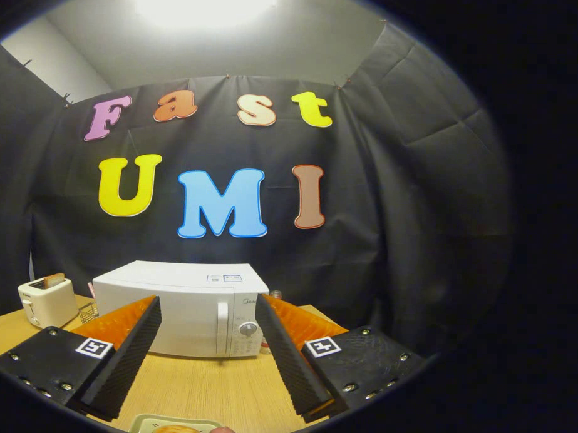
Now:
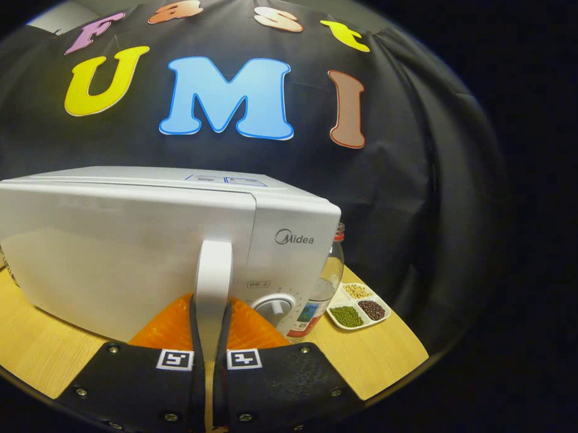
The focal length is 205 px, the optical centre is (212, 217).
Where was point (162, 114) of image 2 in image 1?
[179, 222]
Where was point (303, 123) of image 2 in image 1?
[274, 219]
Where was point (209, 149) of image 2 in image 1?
[212, 246]
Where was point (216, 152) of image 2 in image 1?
[217, 247]
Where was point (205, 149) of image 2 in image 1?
[210, 246]
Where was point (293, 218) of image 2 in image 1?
[248, 295]
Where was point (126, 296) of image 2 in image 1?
[189, 330]
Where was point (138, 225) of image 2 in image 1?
[198, 302]
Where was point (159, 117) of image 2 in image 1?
[177, 224]
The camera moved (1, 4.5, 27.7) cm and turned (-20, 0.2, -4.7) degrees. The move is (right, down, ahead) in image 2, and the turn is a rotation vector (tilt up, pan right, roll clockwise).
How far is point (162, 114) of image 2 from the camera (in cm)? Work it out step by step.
Same point in image 1: (179, 222)
Lens distortion: too large to triangulate
Estimated depth ≈ 46.1 cm
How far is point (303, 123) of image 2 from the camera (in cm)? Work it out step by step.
Same point in image 1: (274, 219)
Lens distortion: too large to triangulate
Estimated depth ≈ 43.0 cm
